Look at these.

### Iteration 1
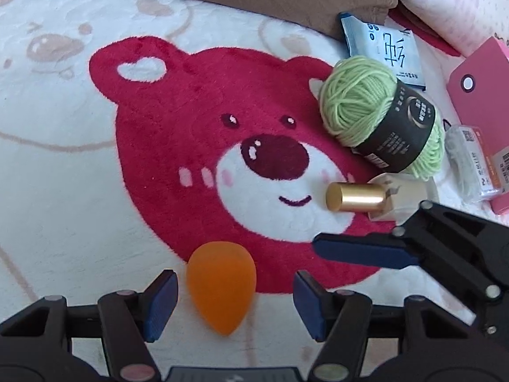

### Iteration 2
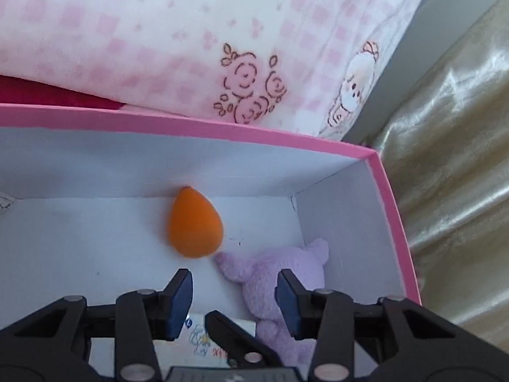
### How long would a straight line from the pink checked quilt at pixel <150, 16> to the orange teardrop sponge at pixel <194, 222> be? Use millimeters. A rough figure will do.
153 mm.

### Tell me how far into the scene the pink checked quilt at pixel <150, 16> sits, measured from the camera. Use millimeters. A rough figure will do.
203 mm.

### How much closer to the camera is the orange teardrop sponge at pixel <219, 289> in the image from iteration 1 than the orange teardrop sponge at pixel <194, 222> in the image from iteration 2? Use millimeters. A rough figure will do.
61 mm.

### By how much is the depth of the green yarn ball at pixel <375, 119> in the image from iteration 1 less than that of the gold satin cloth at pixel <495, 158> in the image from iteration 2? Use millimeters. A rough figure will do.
235 mm.

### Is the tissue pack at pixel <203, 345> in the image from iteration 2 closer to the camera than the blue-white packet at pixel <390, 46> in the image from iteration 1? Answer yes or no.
Yes.

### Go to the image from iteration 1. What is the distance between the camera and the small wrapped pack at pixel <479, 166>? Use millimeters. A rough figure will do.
293 mm.

